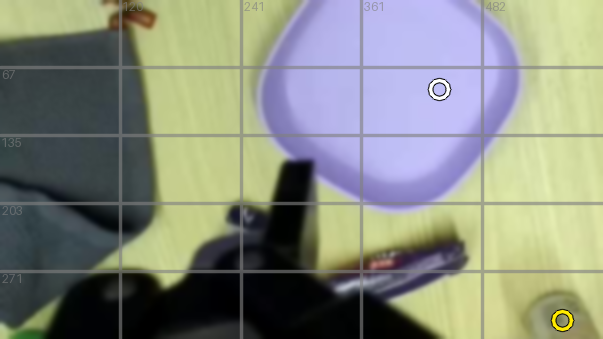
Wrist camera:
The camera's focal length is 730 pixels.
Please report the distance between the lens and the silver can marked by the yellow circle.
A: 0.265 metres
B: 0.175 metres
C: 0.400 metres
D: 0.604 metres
D
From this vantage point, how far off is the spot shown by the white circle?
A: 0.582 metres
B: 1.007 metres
A
